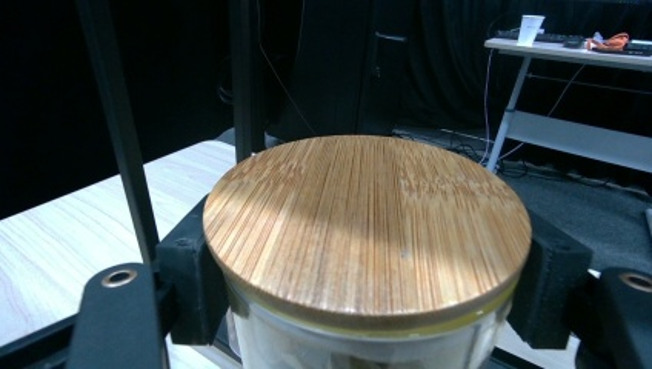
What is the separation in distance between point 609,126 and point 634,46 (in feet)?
1.678

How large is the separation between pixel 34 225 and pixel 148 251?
24.4 cm

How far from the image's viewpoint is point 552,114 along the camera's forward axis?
5.521 feet

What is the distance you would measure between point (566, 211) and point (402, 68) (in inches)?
42.82

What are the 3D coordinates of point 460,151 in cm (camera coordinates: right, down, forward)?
(84.7, -20.5, 209.4)

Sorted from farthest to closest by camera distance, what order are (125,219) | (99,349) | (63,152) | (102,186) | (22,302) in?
(63,152), (102,186), (125,219), (22,302), (99,349)

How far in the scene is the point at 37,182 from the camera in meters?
1.026

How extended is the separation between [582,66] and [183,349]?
195.8 cm

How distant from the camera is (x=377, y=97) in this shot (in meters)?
1.739

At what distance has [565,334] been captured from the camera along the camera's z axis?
70 millimetres

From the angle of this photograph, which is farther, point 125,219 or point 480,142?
point 480,142

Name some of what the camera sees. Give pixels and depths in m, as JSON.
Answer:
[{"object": "side table", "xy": [574, 51], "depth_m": 1.192}]

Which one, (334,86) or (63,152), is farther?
(334,86)

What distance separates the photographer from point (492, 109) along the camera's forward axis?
1.857 meters

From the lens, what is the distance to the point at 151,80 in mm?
1304

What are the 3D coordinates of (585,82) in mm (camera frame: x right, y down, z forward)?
(1231, -483, 1573)

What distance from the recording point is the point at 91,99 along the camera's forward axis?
42.54 inches

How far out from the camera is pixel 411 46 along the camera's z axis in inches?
78.73
